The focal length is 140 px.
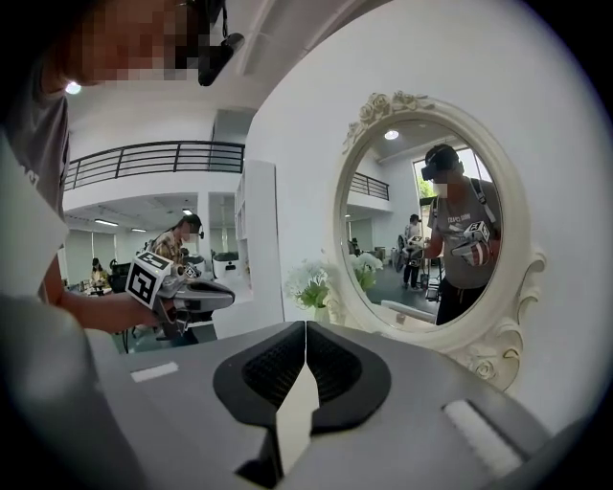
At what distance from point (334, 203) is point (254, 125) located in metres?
2.809

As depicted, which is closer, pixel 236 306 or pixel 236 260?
pixel 236 306

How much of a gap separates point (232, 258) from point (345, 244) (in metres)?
2.178

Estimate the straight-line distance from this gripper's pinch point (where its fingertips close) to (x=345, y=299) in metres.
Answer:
0.435

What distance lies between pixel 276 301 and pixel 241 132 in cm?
447.6

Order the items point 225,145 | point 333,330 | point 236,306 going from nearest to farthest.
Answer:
point 333,330 → point 236,306 → point 225,145

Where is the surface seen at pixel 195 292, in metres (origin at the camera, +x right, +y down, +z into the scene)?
(-0.195, 0.081, 0.211)

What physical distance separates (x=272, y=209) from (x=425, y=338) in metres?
1.187

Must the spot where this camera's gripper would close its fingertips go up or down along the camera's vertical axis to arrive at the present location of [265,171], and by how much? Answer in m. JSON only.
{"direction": "up", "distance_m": 0.695}

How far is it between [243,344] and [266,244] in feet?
3.592

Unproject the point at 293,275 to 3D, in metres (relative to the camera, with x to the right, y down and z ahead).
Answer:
(-0.046, 0.096, 0.479)

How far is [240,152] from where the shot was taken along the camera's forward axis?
304.7cm

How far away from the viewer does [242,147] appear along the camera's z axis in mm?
3062

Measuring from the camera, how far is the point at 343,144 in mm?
403

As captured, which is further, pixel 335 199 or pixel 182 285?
pixel 335 199

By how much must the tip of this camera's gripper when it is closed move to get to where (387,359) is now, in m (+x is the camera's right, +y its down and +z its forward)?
(0.046, 0.001, -0.053)

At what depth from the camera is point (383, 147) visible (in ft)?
1.114

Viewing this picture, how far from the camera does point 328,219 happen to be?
53.2 cm

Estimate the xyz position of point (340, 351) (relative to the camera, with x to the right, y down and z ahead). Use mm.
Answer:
(19, 59, 70)

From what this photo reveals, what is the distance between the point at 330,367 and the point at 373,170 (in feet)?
1.572

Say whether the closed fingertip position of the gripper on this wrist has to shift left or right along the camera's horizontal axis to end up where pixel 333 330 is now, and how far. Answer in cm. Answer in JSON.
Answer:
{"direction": "right", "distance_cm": 2.6}

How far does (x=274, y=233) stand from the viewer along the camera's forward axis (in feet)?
3.780

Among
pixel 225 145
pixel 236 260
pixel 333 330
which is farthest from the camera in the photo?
pixel 225 145

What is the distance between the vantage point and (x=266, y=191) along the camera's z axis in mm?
1133

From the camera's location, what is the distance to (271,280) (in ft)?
3.716

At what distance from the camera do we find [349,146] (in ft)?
1.286

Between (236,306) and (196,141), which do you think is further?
(196,141)
